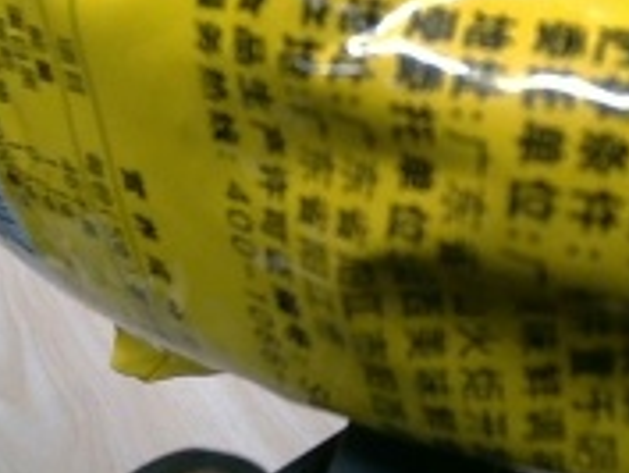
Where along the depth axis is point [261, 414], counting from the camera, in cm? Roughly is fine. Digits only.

27

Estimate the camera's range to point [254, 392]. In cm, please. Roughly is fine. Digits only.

28

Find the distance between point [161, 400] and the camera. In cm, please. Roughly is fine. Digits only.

28

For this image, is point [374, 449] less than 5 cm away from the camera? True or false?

False.

